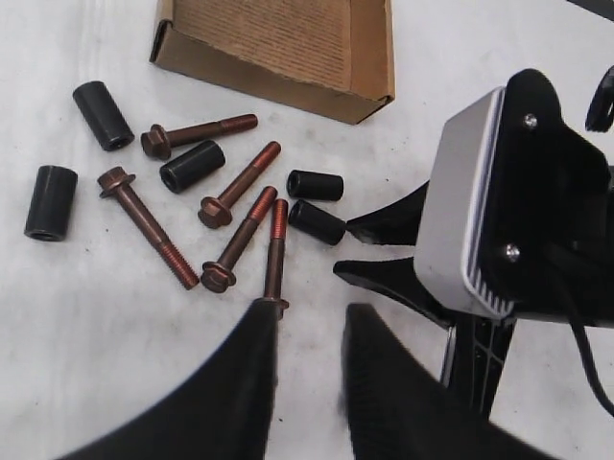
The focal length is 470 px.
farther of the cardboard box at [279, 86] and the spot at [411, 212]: the cardboard box at [279, 86]
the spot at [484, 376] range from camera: 19.6 cm
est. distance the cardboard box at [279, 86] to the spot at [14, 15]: 14.7 cm
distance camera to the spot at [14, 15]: 25.4 cm
